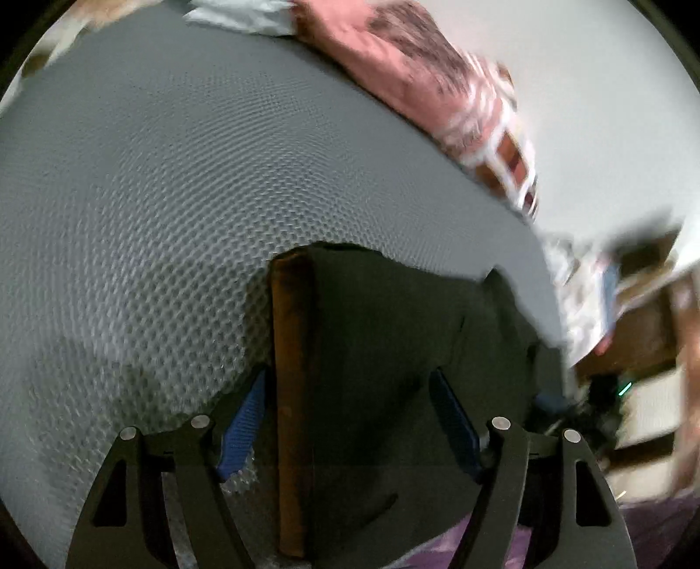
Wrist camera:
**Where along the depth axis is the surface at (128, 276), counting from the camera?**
about 100 millimeters

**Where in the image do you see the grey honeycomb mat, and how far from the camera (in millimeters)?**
(153, 197), 117 millimeters

